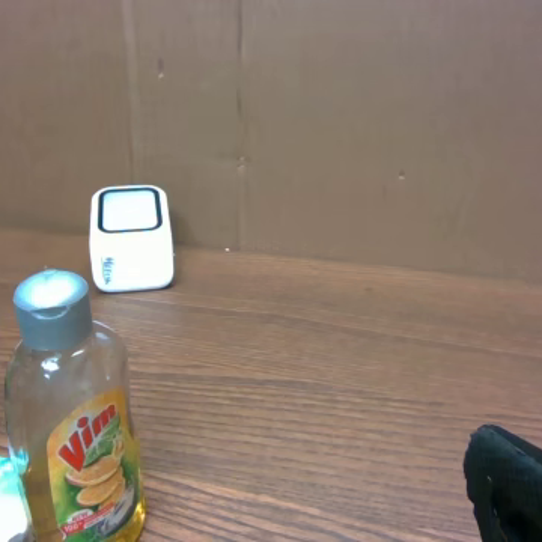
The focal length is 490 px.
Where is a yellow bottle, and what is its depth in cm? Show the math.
Pixel: (74, 450)
Endpoints: (7, 415), (128, 400)
Apparent size = sqrt((128 - 7)**2 + (415 - 400)**2) = 122 px
Actual size ~ 5.6 cm
Depth = focal length * actual size / apparent size = 490 * 5.6 / 122 = 22.5 cm
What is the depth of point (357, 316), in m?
0.505
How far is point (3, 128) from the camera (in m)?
0.685
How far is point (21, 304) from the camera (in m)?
0.205
